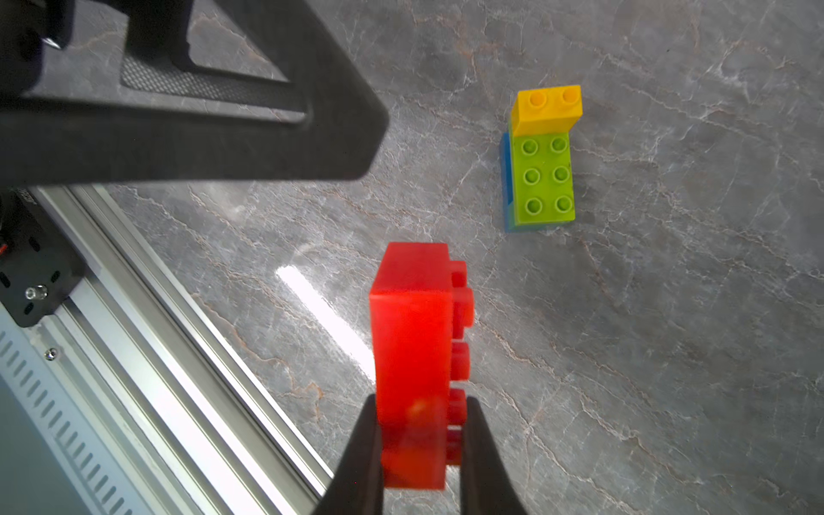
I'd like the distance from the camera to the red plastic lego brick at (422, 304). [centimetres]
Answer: 6.9 cm or so.
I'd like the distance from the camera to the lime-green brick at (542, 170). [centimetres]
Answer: 16.7 cm or so.
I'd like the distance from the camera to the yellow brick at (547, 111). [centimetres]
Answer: 15.1 cm or so.
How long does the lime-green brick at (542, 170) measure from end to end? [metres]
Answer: It measures roughly 0.048 m.
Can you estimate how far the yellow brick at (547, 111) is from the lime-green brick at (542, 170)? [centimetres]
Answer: They're about 3.0 cm apart.
